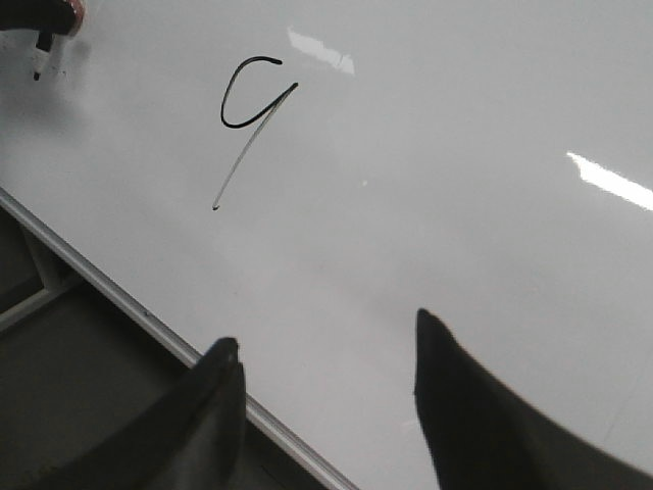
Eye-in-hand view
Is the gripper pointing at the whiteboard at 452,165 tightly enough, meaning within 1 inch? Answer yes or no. No.
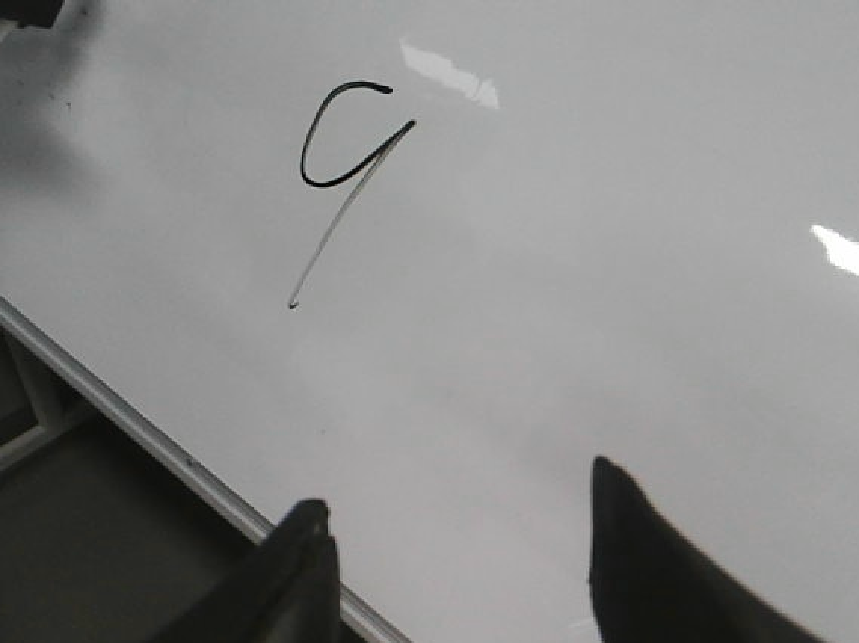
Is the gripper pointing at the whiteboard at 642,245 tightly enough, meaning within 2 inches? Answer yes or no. No.
